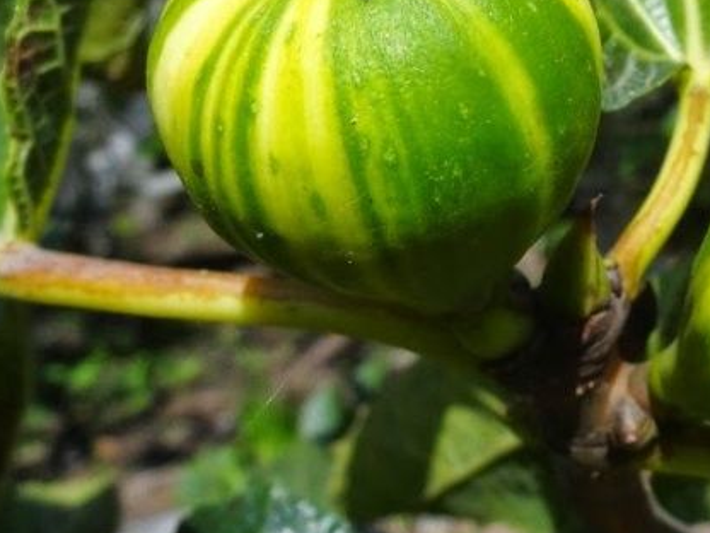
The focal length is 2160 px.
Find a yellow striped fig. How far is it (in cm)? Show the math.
Pixel: (379, 82)
Edge pixels: (161, 21), (591, 144)
Size in the image = sqrt((591 - 161)**2 + (144 - 21)**2) = 447 px
True size ~ 3.7 cm
Depth = focal length * true size / size in the image = 2160 * 3.7 / 447 = 17.9 cm
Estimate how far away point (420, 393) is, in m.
0.294
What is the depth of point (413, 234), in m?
0.180
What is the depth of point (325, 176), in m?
0.176
